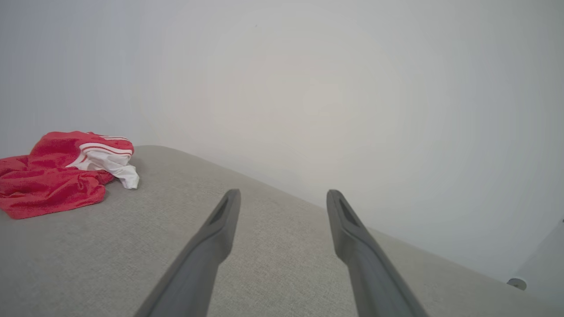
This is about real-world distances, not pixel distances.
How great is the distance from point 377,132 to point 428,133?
9.8 cm

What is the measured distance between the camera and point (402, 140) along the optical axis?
48.2cm

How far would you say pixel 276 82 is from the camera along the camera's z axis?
0.562 meters

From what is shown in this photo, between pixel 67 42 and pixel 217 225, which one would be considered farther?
pixel 67 42

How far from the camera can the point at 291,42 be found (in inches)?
20.34

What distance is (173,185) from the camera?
41.0 cm

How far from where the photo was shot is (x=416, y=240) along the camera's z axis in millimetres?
526

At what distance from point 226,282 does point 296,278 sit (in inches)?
3.22

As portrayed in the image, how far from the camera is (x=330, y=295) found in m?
0.250

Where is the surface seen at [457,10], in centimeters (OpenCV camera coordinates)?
(31.8, -26.8, 37.8)

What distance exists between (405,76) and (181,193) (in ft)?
1.615

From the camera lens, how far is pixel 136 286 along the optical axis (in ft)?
0.742

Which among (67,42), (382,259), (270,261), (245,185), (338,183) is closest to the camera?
(382,259)

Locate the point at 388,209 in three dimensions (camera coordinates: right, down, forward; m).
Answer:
(0.261, 0.126, 0.537)

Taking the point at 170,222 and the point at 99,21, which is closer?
the point at 170,222

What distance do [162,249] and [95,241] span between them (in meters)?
0.085

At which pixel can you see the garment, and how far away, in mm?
[55,175], 320 mm

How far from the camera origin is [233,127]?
65.9 cm
